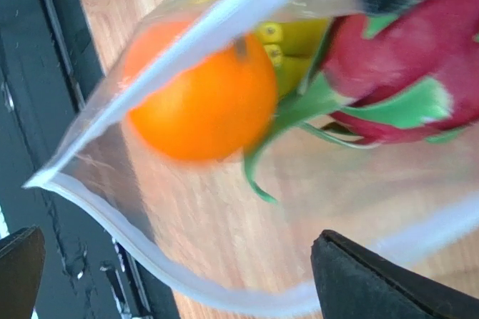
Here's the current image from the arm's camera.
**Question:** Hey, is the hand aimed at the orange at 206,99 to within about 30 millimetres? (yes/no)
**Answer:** yes

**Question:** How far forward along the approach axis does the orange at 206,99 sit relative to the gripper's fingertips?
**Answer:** 0.08 metres

